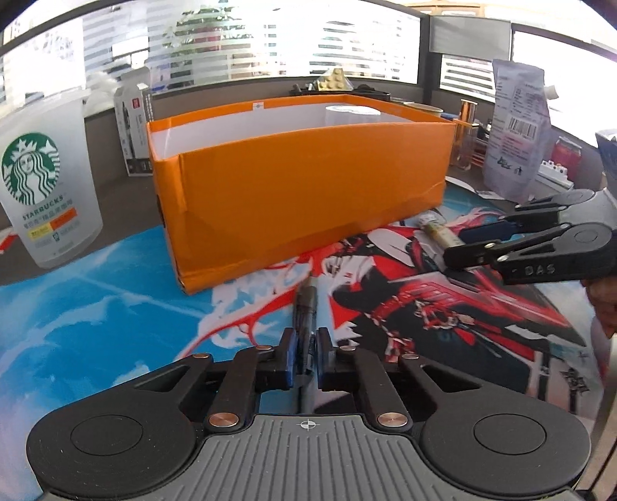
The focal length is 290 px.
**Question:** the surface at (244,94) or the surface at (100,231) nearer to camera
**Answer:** surface at (100,231)

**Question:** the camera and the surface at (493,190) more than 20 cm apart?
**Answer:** Yes

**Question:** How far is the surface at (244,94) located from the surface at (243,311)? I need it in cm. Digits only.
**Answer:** 44.8

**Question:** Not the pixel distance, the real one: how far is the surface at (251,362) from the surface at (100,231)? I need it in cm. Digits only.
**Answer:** 31.3

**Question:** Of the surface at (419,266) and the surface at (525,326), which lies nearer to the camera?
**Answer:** surface at (525,326)

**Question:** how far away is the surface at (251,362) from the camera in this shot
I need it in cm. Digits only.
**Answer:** 9.1

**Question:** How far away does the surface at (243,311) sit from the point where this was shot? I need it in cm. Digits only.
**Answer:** 19.3

